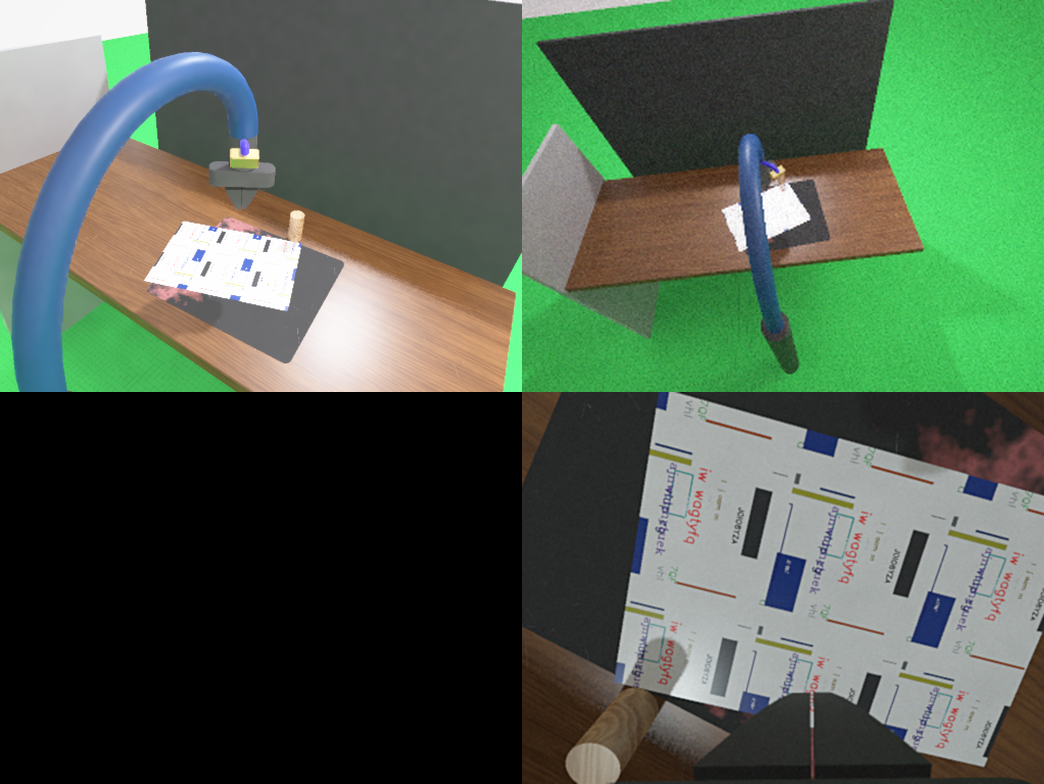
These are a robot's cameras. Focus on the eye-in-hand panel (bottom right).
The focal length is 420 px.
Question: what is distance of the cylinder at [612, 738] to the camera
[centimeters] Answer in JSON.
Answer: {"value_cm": 27.2}

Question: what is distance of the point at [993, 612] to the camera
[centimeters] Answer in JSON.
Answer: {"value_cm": 29.6}

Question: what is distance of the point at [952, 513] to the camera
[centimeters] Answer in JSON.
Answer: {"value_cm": 28.0}

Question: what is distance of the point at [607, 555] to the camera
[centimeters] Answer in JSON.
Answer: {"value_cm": 30.3}

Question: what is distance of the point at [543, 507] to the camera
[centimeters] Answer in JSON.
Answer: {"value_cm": 29.7}

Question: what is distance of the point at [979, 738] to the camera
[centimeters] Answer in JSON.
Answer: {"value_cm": 32.3}

